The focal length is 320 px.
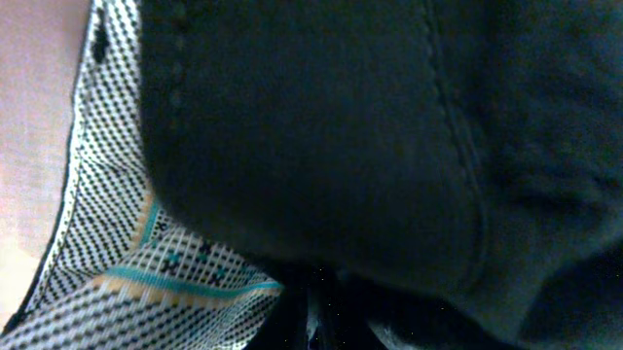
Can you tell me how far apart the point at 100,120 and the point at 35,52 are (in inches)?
0.67

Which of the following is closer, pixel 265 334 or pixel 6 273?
pixel 265 334

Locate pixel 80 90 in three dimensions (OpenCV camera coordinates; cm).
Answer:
(-5.3, -1.9, 7.0)

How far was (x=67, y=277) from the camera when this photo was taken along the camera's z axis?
8.4 cm

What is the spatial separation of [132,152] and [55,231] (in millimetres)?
29

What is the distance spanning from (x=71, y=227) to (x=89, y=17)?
5.1 centimetres

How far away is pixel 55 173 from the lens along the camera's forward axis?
7.5cm

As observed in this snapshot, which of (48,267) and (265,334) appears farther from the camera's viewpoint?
(48,267)

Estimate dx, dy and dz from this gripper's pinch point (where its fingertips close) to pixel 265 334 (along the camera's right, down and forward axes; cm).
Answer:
(-0.8, -0.4, -3.7)

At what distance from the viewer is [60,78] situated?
0.068 m

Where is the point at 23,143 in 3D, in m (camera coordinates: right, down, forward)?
(-0.066, -0.007, 0.071)

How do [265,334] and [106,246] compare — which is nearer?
[265,334]

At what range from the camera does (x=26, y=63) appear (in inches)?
2.56

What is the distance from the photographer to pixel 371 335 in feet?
0.191

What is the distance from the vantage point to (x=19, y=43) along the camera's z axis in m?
0.063

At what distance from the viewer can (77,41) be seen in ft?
0.215

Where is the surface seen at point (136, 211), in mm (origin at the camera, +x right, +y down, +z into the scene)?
(-47, 9, 83)

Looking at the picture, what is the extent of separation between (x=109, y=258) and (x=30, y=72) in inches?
1.88

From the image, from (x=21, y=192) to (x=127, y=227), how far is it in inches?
0.95

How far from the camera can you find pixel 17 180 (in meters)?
0.074

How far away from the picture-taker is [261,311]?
0.099 m

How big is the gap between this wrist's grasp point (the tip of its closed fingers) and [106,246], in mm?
58
